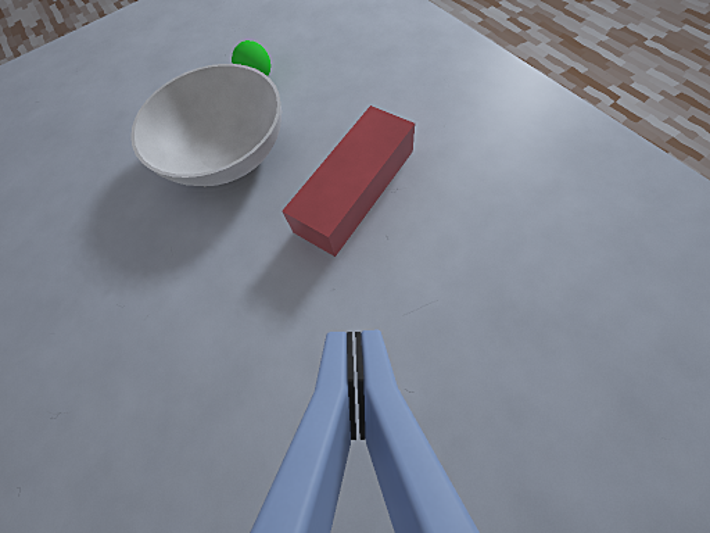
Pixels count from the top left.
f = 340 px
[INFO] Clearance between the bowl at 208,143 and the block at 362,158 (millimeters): 50
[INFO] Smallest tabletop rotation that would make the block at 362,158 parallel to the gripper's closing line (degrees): 54
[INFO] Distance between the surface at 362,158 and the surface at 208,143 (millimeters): 170
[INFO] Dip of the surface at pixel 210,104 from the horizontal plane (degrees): 46
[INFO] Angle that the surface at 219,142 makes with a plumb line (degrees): 90
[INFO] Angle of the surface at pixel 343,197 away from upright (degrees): 90
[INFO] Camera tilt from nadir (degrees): 24
